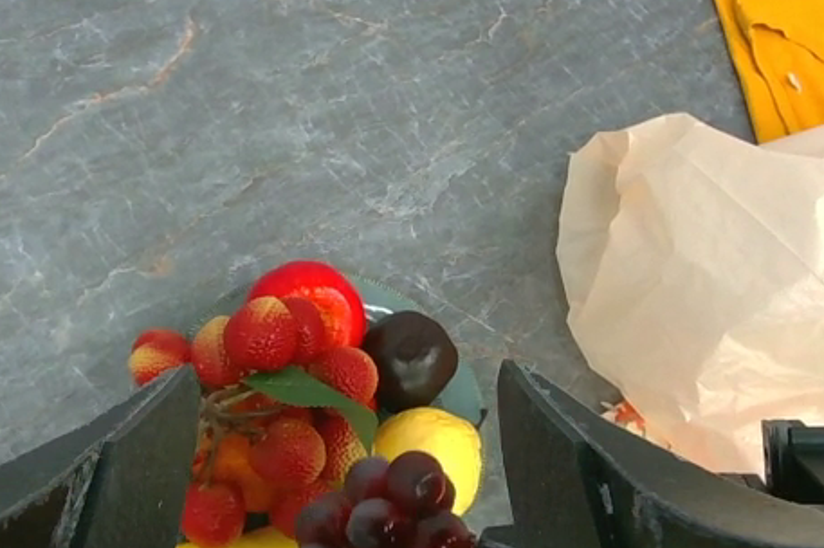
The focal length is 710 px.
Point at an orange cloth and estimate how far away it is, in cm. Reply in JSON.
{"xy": [823, 45], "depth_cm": 68.5}
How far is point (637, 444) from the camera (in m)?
0.10
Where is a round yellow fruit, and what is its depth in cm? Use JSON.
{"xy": [439, 433], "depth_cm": 41.1}
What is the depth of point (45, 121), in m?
0.53
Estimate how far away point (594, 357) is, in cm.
47.4
